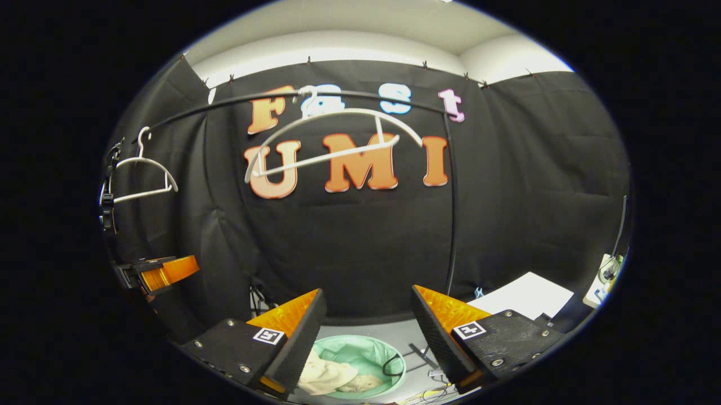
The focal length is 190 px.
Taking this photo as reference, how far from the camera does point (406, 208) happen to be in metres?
0.953

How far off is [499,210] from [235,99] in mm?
1504

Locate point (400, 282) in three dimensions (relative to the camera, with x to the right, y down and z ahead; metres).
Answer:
(0.239, 0.537, 1.024)

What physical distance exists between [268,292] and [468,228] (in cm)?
138.5

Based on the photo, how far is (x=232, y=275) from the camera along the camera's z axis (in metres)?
0.824

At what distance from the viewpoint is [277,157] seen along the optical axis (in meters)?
0.847

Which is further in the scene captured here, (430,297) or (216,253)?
(216,253)

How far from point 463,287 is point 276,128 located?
172.8 cm

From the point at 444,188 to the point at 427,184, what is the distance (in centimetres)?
10.4

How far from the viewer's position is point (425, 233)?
98.6 cm

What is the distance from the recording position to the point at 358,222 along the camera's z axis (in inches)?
36.87

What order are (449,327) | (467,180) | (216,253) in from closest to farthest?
(449,327) → (216,253) → (467,180)

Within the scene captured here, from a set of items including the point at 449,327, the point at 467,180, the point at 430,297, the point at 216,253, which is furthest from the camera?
the point at 467,180

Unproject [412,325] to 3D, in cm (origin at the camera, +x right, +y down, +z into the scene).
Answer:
(37.0, 98.8, 101.4)

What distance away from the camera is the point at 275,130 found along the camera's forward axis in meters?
0.804

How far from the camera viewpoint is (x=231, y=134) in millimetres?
755

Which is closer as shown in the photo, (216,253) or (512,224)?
(216,253)

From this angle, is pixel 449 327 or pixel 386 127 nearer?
pixel 449 327

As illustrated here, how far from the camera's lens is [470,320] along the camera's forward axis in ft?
0.230

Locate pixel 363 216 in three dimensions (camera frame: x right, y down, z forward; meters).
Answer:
(0.008, 0.056, 0.935)

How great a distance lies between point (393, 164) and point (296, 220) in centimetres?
60.8

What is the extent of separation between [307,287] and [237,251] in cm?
49.1

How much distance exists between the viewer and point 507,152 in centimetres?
89.1
